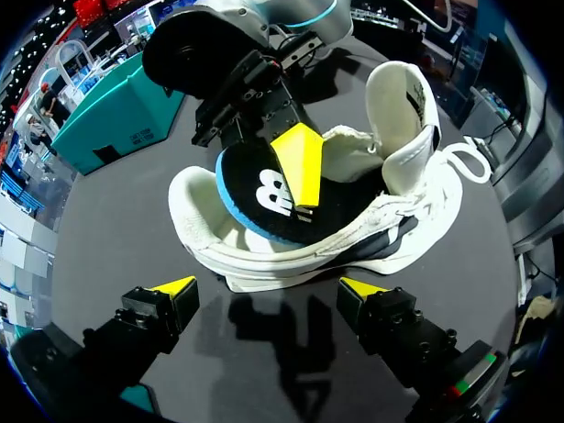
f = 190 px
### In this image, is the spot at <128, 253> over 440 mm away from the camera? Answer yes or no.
no

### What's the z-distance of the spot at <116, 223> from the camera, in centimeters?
22.3

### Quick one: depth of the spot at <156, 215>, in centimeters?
22.3

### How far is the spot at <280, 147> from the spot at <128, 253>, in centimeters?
25.1

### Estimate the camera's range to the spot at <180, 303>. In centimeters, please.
7.7

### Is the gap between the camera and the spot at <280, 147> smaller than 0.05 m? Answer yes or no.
no

